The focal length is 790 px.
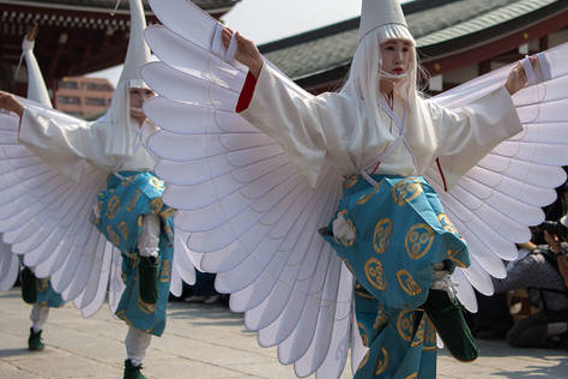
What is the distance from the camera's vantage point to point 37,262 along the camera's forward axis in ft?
16.5

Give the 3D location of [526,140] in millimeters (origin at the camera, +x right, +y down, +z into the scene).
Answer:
(1146, -229, 3648)

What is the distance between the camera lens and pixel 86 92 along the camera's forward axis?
2540 inches

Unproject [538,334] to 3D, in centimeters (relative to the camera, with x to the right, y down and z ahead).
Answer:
(194, 110, 590)

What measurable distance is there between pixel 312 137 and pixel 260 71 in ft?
1.09

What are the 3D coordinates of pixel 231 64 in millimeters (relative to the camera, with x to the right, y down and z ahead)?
(-192, -467, 2964)

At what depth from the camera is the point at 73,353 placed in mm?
5882

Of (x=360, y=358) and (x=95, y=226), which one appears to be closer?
(x=360, y=358)

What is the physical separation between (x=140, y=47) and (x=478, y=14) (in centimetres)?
620

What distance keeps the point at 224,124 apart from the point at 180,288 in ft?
7.23

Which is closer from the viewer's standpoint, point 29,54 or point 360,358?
point 360,358

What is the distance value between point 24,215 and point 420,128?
2.94 m

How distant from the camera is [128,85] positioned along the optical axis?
4804mm

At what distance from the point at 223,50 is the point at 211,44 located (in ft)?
0.16

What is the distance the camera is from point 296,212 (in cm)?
324

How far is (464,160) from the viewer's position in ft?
11.0

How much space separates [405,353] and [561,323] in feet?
11.1

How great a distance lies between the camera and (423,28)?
11.0 metres

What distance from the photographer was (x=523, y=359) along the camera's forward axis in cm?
548

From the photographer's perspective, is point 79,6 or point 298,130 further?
point 79,6

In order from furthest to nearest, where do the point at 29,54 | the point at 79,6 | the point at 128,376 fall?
the point at 79,6, the point at 29,54, the point at 128,376

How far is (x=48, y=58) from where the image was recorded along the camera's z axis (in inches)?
595

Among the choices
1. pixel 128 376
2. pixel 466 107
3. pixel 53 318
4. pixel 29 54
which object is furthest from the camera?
pixel 53 318
